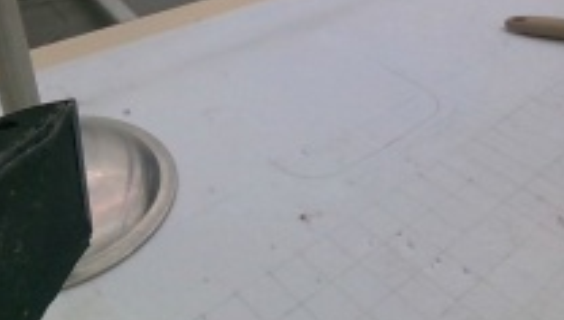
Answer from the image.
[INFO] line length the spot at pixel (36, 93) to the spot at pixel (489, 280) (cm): 24.7
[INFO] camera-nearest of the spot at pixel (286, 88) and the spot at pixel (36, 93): spot at pixel (36, 93)
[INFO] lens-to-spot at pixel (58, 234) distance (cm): 8.3
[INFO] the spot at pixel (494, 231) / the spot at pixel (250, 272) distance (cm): 13.5
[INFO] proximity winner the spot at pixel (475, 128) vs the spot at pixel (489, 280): spot at pixel (489, 280)
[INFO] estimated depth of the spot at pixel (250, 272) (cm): 29.9
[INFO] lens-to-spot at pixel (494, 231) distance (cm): 32.4
